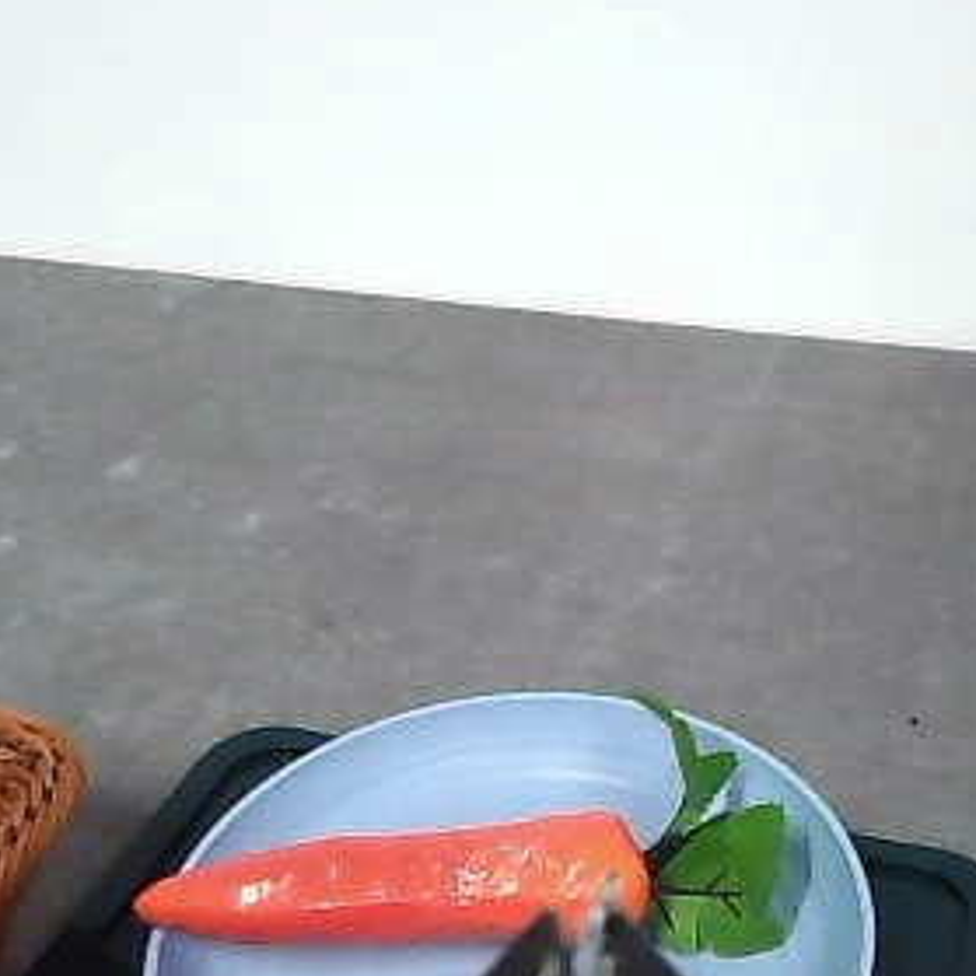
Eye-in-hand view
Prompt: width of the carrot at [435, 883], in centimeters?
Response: Around 2.9 centimeters

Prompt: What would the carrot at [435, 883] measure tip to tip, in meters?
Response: Around 0.138 meters

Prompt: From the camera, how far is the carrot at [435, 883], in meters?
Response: Around 0.429 meters

